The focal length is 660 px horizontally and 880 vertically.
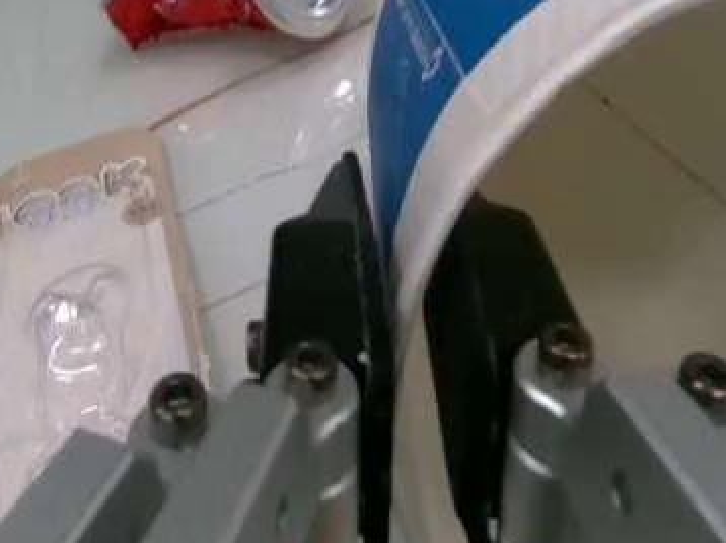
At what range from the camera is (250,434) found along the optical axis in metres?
0.076

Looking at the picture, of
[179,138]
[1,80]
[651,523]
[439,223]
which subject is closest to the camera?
[651,523]

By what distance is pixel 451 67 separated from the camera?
11.3 cm

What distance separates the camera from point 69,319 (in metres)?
0.193

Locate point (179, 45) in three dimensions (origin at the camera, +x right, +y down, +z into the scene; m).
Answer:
(-0.089, -0.082, 0.307)

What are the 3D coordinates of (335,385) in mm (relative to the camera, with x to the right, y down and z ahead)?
(-4, 11, 88)

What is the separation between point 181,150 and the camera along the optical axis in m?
0.248

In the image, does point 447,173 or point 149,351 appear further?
point 149,351

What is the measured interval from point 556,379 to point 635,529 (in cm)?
1.7

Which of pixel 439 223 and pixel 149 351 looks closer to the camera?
pixel 439 223

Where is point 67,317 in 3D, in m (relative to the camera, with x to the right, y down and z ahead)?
(-0.089, 0.010, 0.193)

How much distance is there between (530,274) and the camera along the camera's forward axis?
103mm

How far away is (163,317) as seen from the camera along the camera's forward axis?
0.185m

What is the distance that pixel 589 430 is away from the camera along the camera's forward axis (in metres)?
0.084

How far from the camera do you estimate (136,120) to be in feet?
0.890

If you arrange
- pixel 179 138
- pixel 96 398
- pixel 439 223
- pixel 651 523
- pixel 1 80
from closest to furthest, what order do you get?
pixel 651 523
pixel 439 223
pixel 96 398
pixel 179 138
pixel 1 80

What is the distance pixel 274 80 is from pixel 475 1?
0.163 metres

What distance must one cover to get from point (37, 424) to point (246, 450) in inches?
4.75

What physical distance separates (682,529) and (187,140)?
0.709 ft

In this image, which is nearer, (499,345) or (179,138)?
(499,345)

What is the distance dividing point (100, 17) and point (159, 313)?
0.221m

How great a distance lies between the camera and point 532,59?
0.312 ft
